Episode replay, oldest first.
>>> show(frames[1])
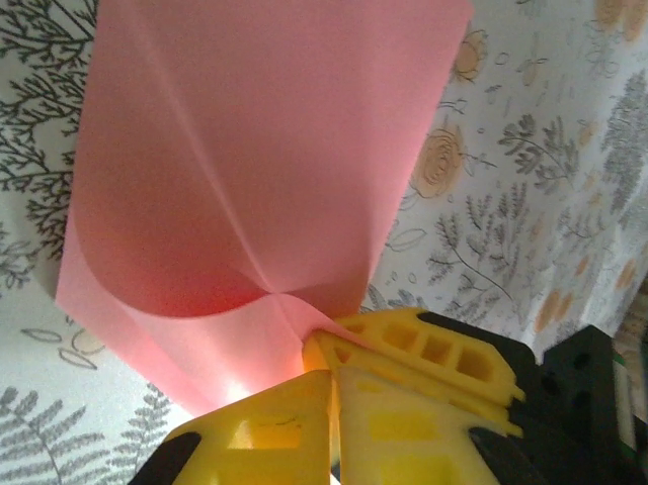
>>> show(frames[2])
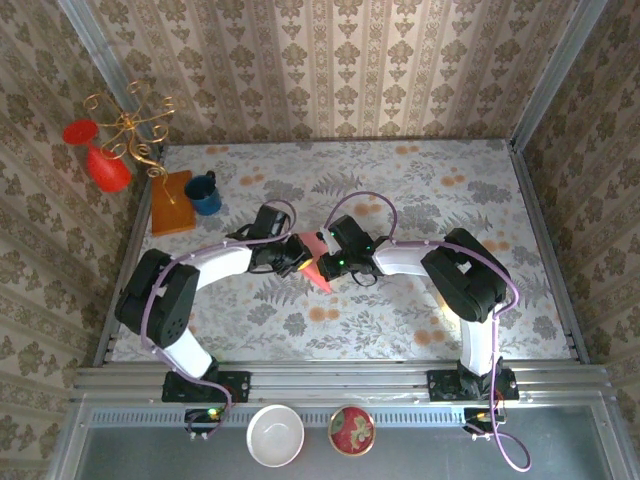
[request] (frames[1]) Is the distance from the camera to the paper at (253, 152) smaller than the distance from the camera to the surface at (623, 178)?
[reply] Yes
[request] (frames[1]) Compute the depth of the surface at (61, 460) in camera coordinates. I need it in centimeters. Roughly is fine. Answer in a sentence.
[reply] The surface at (61, 460) appears at a camera distance of 10 cm.
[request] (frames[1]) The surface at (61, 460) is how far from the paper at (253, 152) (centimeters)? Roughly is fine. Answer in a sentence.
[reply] Measured in 3D, the distance from the paper at (253, 152) to the surface at (61, 460) is 9 cm.
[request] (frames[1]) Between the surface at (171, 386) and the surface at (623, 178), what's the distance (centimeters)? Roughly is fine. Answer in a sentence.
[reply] The real-world distance between the surface at (171, 386) and the surface at (623, 178) is approximately 36 cm.
